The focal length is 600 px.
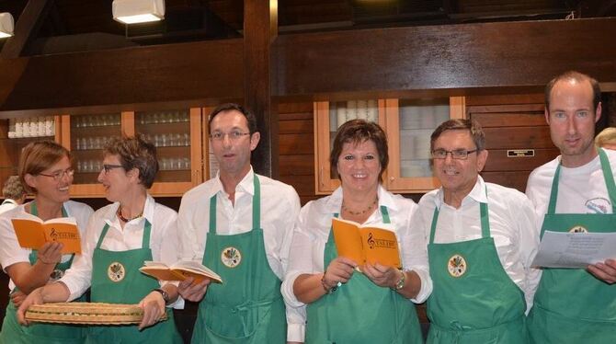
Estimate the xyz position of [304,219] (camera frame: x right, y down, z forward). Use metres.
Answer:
(-0.01, 0.18, 2.22)

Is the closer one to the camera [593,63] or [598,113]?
[598,113]

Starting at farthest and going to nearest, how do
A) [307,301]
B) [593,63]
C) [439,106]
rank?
1. [439,106]
2. [593,63]
3. [307,301]

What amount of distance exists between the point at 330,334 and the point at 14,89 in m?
2.23

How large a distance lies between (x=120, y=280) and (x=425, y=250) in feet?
3.89

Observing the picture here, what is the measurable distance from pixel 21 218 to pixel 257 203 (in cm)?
103

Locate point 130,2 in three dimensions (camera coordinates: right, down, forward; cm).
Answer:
(-95, -90, 318)

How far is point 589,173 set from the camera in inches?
84.7

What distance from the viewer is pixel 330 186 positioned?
509 cm

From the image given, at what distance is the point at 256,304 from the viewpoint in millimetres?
2268

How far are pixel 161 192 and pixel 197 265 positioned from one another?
3.59 metres

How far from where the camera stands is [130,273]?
7.71 feet

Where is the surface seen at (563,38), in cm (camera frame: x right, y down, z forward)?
(110, -58, 258)

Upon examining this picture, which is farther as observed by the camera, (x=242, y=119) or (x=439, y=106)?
(x=439, y=106)

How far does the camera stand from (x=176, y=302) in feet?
7.73

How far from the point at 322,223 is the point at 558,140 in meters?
0.89

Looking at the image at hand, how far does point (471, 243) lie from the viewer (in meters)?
2.08

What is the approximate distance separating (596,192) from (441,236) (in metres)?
0.57

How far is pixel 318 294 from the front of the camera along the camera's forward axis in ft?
6.71

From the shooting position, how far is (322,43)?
109 inches

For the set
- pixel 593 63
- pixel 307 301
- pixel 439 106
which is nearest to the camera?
pixel 307 301

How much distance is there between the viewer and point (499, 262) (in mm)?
2068
